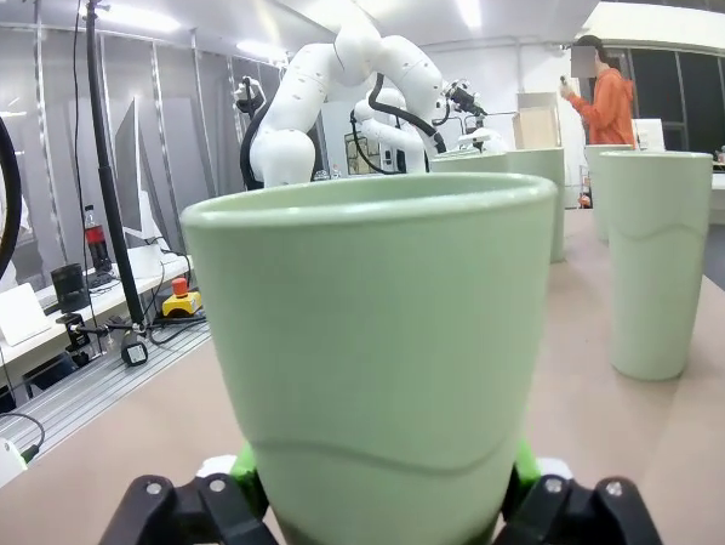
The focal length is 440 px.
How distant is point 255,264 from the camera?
62mm

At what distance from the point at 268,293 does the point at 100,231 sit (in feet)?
4.91

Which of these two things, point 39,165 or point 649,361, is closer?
point 649,361

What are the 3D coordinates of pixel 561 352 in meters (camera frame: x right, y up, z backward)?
(0.171, -0.067, -0.344)

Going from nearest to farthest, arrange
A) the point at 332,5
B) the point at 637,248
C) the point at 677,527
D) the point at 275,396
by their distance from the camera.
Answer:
the point at 275,396, the point at 677,527, the point at 637,248, the point at 332,5

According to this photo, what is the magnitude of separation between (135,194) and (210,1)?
298.0 cm

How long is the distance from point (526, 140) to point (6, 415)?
251.8 centimetres

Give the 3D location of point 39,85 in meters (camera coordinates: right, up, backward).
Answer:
(-2.356, 1.400, -2.369)

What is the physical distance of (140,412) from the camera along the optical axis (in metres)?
0.34

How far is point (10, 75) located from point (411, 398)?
11.550ft

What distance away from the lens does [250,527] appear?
0.08 m

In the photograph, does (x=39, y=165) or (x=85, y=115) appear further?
(x=85, y=115)

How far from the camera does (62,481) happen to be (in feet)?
0.78

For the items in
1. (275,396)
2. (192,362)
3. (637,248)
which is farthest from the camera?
(192,362)

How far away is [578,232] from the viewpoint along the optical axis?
783 mm

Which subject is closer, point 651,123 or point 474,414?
point 474,414

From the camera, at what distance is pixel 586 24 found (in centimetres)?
422.8

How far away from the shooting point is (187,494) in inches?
3.56

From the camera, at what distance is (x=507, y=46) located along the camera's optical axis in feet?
16.63

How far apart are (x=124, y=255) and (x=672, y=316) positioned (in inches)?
29.90

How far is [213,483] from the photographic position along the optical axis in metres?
0.09

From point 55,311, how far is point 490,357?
3.657ft

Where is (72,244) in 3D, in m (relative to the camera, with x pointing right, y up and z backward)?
(-2.174, 0.228, -2.774)
